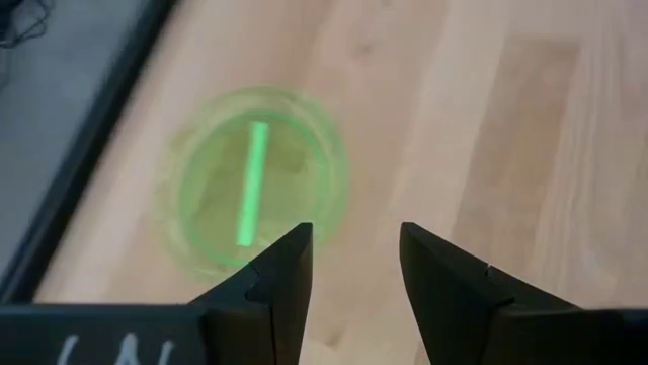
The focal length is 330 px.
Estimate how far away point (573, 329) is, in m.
0.041
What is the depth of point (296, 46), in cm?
28.3
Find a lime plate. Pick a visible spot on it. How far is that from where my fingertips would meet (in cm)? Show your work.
Where the fingertips would meet: at (357, 243), depth ≈ 11.0 cm
Lime plate: at (291, 183), depth ≈ 25.0 cm
Ahead = object depth − fingertip depth = 25.0 − 11.0 = 14.0 cm
Right of the fingertips ≈ -3.7 cm
Down from the fingertips ≈ -2.1 cm
Straight-line distance = √(ahead² + right² + down²) = √(14.0² + (-3.7)² + (-2.1)²) = 14.6 cm
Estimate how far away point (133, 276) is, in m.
0.259
